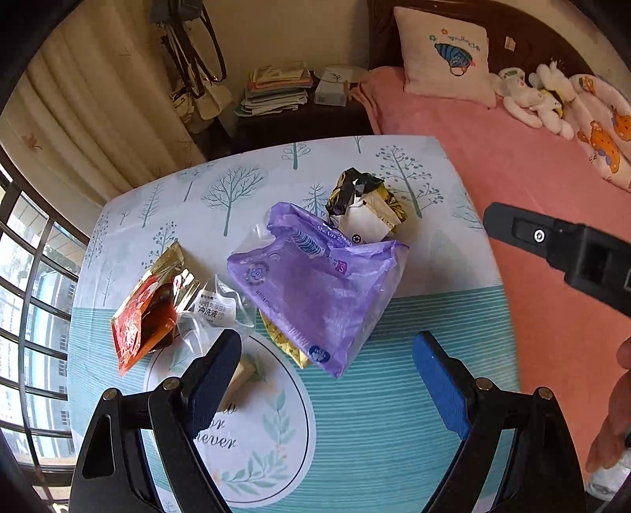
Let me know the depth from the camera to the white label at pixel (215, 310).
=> 8.0 inches
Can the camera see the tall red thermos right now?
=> No
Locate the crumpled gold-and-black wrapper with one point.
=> (365, 207)
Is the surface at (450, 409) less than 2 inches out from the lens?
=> No
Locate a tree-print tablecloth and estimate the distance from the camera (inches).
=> (394, 414), 7.1 inches
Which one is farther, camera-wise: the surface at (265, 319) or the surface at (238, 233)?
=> The surface at (238, 233)
